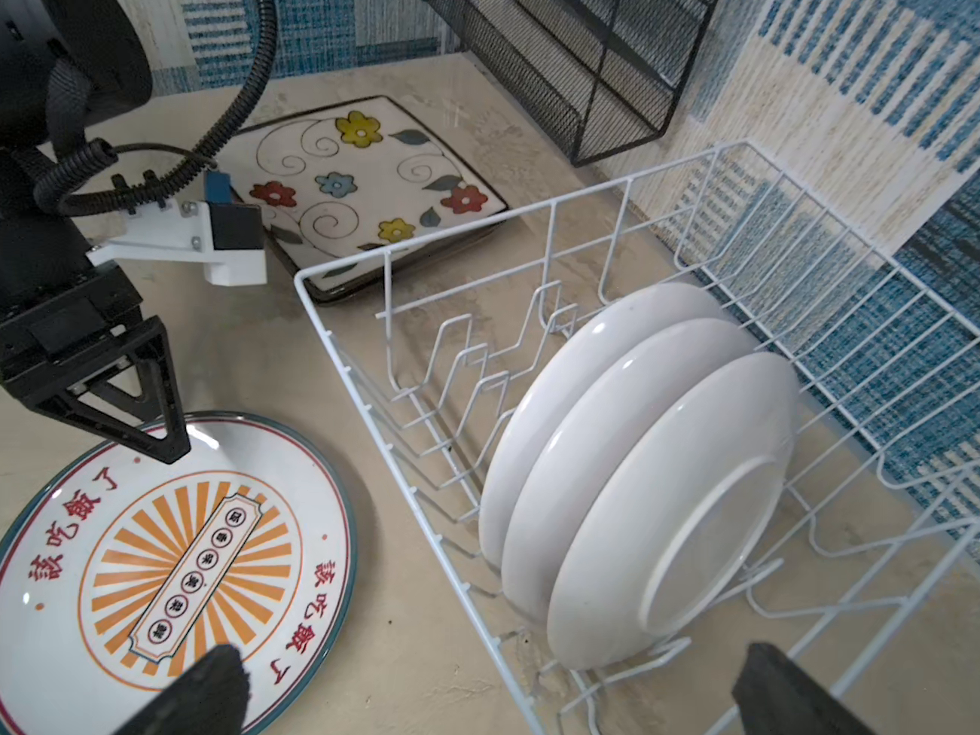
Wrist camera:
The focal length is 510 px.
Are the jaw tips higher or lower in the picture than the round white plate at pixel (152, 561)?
lower
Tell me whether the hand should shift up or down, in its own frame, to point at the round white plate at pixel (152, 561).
down
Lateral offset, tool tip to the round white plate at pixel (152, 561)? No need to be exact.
21 centimeters left
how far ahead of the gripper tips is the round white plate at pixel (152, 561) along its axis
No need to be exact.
18 centimeters
